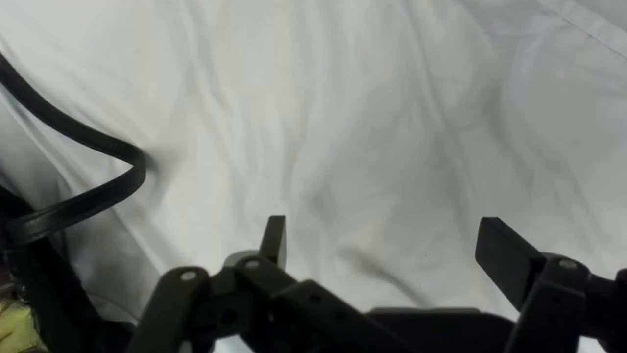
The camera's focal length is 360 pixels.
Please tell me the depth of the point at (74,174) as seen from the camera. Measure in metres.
About 0.294 metres from the camera.

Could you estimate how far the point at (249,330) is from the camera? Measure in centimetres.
The camera is 11.5 centimetres from the point at (249,330).

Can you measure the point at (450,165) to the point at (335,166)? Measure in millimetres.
Approximately 84 millimetres.

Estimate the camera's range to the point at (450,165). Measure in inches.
It's 10.3 inches away.

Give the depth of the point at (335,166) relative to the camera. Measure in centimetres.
That's 27.3 centimetres.

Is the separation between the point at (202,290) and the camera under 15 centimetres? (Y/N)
Y

